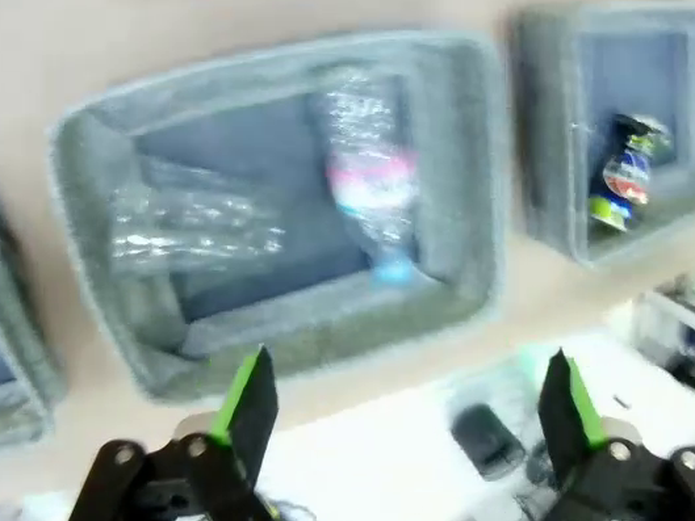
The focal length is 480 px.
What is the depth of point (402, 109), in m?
0.36
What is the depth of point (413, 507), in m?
0.78
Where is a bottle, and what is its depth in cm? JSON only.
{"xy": [372, 177], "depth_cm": 32.3}
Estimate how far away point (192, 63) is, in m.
0.30
